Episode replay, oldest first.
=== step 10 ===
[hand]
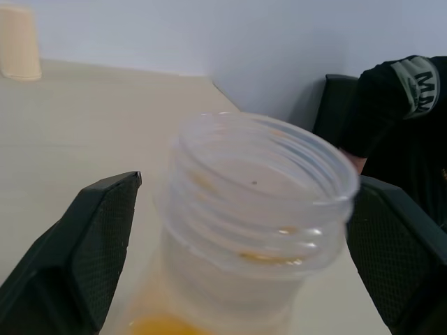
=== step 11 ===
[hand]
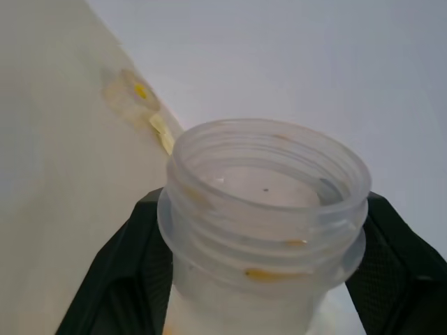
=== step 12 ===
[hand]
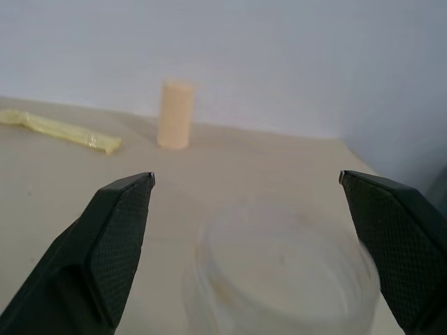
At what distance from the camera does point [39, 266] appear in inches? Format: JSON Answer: {"value_in": 2.2}
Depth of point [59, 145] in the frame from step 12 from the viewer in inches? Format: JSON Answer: {"value_in": 17.8}
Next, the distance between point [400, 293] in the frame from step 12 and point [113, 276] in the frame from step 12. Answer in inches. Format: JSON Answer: {"value_in": 2.9}
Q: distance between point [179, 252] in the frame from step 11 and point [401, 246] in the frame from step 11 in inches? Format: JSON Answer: {"value_in": 2.1}
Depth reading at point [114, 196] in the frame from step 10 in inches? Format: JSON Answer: {"value_in": 3.1}
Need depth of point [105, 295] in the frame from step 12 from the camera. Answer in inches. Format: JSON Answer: {"value_in": 2.5}
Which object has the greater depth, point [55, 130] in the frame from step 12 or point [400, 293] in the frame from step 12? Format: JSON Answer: {"value": "point [55, 130] in the frame from step 12"}
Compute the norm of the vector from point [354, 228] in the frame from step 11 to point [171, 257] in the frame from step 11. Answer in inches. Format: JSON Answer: {"value_in": 1.9}
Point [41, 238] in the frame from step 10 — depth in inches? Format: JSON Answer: {"value_in": 2.5}
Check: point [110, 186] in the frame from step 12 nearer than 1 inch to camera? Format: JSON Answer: {"value": false}
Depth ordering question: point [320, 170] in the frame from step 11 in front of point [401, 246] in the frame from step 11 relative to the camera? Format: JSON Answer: {"value": false}
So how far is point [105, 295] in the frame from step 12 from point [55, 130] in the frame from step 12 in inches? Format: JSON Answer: {"value_in": 18.6}
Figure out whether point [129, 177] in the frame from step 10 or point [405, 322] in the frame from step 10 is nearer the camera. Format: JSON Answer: {"value": "point [405, 322] in the frame from step 10"}
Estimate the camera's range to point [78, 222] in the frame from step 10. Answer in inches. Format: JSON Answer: {"value_in": 2.5}
